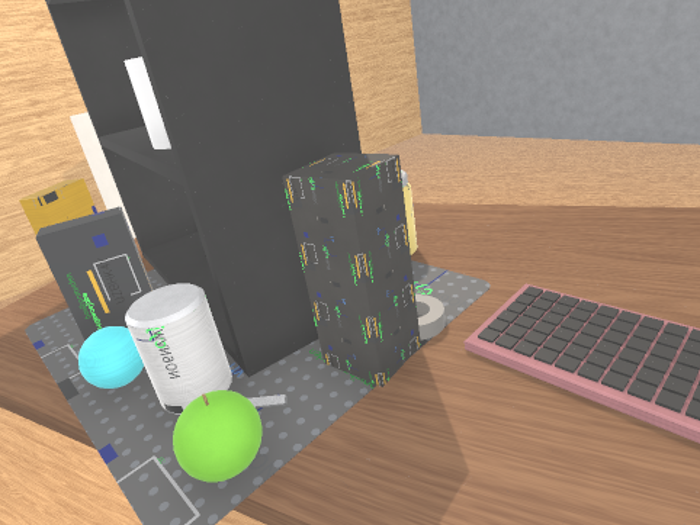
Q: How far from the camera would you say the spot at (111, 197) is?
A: About 231.5 cm.
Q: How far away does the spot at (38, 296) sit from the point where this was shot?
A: About 75.9 cm.
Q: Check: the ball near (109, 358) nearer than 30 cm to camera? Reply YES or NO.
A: NO.
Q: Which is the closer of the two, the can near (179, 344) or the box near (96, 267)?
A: The can.
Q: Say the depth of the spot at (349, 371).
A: About 46.5 cm.
